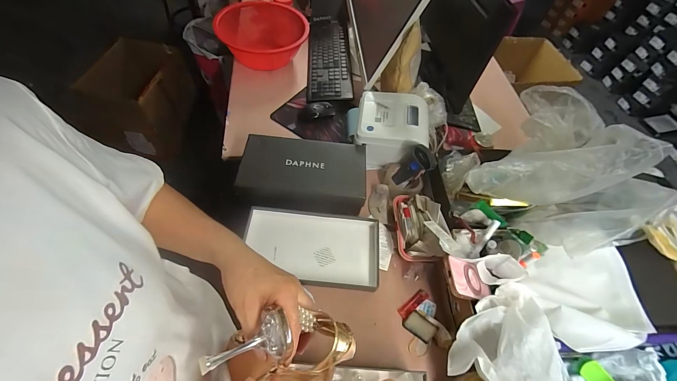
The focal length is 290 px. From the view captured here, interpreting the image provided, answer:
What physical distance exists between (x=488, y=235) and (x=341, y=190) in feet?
1.05

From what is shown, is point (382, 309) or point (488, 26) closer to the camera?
point (382, 309)

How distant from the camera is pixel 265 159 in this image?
704 mm

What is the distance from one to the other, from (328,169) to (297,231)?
0.16 m

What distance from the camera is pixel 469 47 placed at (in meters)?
0.79

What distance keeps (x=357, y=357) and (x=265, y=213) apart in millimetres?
370

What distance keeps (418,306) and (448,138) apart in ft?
1.69

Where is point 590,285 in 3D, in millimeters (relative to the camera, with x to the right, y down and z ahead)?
(472, 178, 552)

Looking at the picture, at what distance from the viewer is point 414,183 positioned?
0.76 m

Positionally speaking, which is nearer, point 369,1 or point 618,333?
point 618,333

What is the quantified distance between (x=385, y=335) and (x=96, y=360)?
503mm

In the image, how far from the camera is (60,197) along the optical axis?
211 millimetres

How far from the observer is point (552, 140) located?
2.172 feet

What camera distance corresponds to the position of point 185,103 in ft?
4.67

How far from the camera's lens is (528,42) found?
5.709ft

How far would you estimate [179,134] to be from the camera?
146.5cm

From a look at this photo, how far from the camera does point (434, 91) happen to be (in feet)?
2.97

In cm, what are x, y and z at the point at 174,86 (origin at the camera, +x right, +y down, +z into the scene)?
(-77.5, -48.9, 138.9)

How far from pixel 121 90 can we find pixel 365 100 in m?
1.22

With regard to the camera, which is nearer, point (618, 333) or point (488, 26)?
point (618, 333)

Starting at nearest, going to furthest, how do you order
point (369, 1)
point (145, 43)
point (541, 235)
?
point (541, 235) < point (369, 1) < point (145, 43)

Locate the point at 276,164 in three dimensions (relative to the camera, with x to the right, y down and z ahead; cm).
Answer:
(-14.8, -6.1, 70.3)

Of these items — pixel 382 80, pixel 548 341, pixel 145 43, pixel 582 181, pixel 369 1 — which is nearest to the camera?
pixel 548 341
